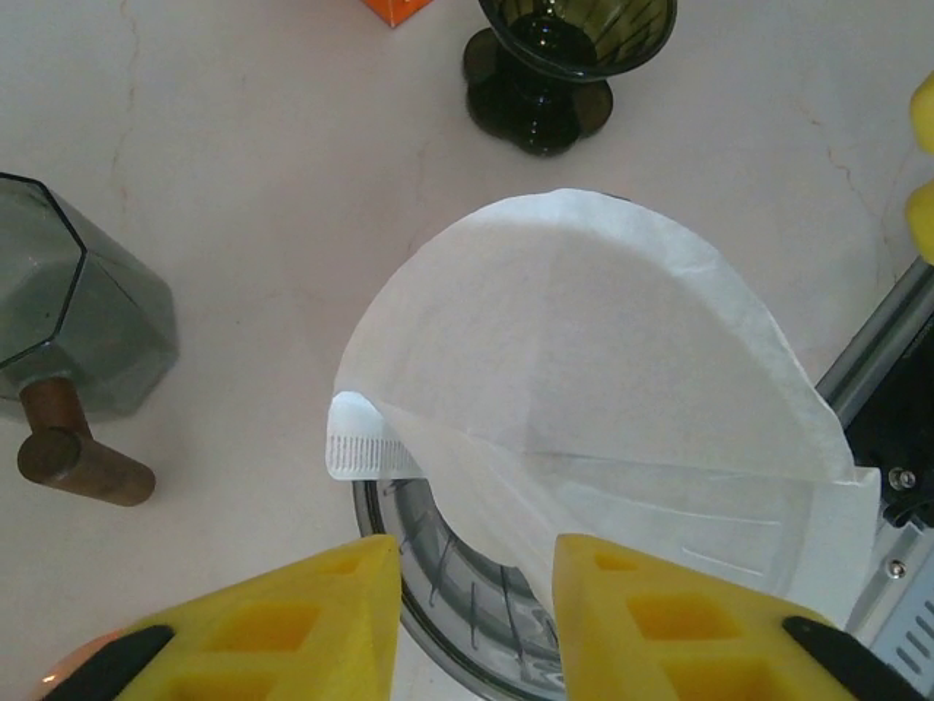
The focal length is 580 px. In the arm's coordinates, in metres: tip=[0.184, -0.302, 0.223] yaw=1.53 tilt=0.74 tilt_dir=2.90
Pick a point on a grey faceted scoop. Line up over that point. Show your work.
Grey faceted scoop: at (72, 314)
Where the gripper would land: (405, 530)
Gap right in the picture ≈ -0.126 m
Gap up in the picture ≈ 0.077 m
Picture right, in the arm's axes = (cos(yaw), sin(yaw)) = (cos(1.53), sin(1.53)) = (0.041, 0.999)
Picture up, in the arm's axes = (-sin(yaw), cos(yaw)) = (-0.999, 0.041)
Move = gap right × picture right + gap up × picture up = -0.126 × (0.041, 0.999) + 0.077 × (-0.999, 0.041) = (-0.082, -0.123) m
Target = tip + move = (0.184, -0.302) + (-0.082, -0.123) = (0.102, -0.425) m
Distance to move = √((-0.082)² + (-0.123)²) = 0.148 m
Lined up already (within 0.02 m)? 0.148 ≥ 0.02, so no
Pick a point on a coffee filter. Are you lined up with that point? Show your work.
Coffee filter: at (584, 380)
Where the gripper would land: (405, 530)
Gap right in the picture ≈ 0.035 m
Gap up in the picture ≈ 0.040 m
Picture right, in the arm's axes = (cos(yaw), sin(yaw)) = (cos(1.53), sin(1.53)) = (0.041, 0.999)
Picture up, in the arm's axes = (-sin(yaw), cos(yaw)) = (-0.999, 0.041)
Move = gap right × picture right + gap up × picture up = 0.035 × (0.041, 0.999) + 0.040 × (-0.999, 0.041) = (-0.039, 0.037) m
Target = tip + move = (0.184, -0.302) + (-0.039, 0.037) = (0.145, -0.265) m
Distance to move = √((-0.039)² + 0.037²) = 0.054 m
Lined up (within 0.02 m)? 0.054 ≥ 0.02, so no
